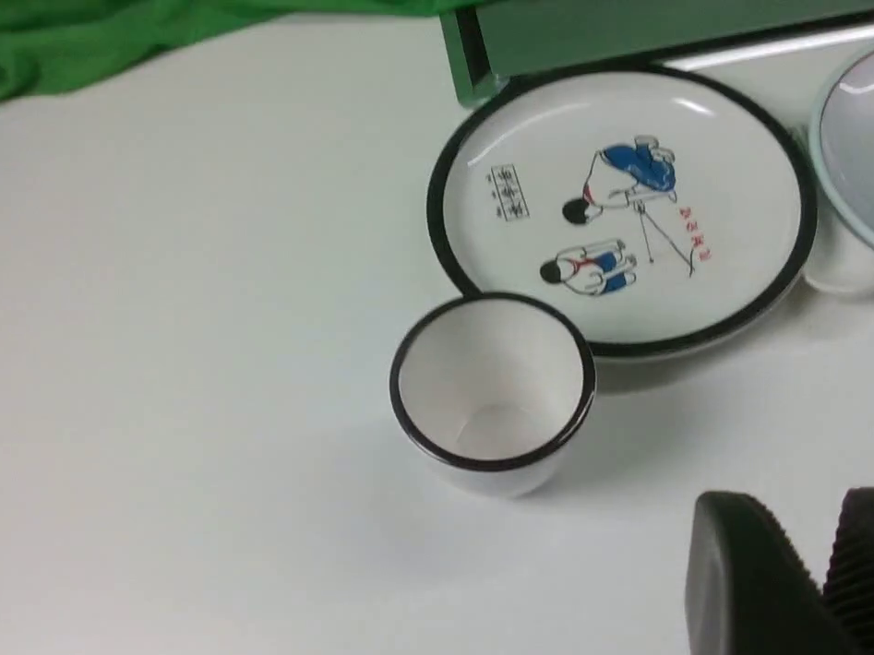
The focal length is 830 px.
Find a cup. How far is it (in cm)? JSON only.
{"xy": [491, 367], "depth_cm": 36.0}
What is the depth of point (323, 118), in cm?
50.2
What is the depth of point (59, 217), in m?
0.481
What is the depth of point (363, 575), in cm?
36.1
